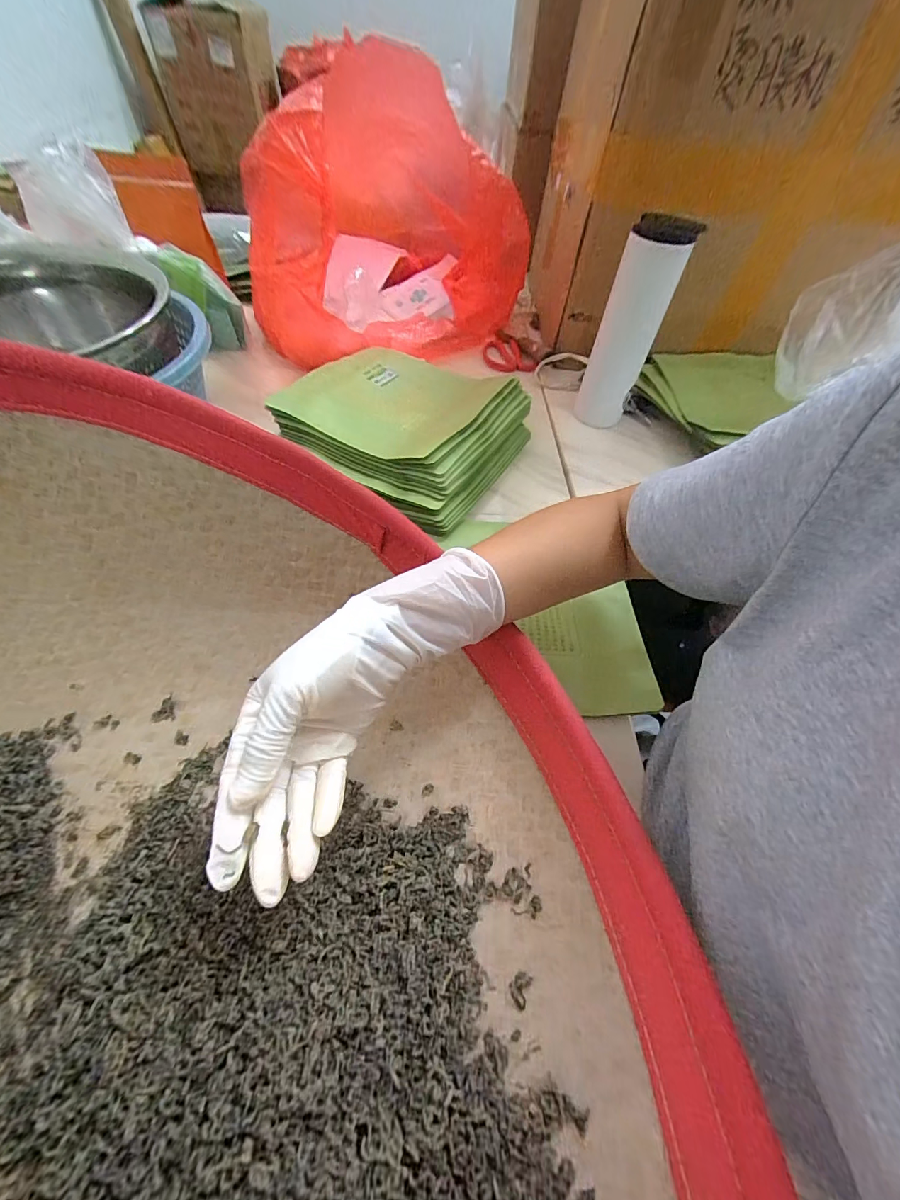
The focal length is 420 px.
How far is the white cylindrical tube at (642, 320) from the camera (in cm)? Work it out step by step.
Edge pixels: (675, 215), (581, 422)
Real size ≈ 28.0 cm
Apparent size = √((675 − 581)² + (422 − 215)²) = 227 px
Distance from the camera = focal length × real size / apparent size = 420 × 28.0 / 227 = 51.8 cm
